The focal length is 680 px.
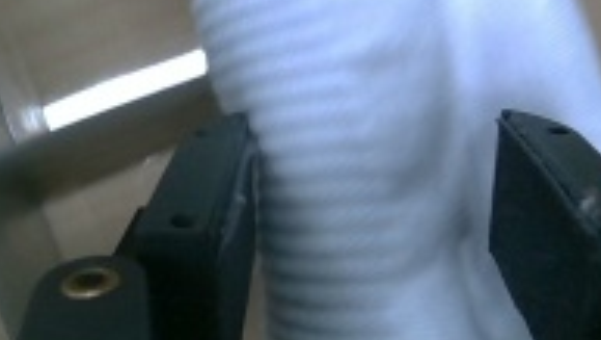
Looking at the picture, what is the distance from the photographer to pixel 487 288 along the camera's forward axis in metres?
0.101

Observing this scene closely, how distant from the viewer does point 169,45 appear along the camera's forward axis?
7.07 inches

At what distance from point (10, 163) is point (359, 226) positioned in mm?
83

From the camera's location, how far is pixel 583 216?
0.073 metres

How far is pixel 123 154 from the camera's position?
0.583ft

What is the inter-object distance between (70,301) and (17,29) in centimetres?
13.0

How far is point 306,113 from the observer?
98mm

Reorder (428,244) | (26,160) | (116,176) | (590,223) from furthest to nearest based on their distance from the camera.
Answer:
(116,176) > (26,160) > (428,244) > (590,223)

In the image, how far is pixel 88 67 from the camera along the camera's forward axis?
17.7 cm

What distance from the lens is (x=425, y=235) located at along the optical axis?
99 mm

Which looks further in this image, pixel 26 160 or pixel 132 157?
pixel 132 157

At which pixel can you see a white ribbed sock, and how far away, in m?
(369, 32), 0.095 m

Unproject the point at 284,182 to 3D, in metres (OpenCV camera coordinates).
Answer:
(-0.002, 0.002, 0.101)

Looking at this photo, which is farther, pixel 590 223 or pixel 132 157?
pixel 132 157

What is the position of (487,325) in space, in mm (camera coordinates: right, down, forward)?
(27, 23, 100)

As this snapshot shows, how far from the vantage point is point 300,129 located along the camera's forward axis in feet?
0.324
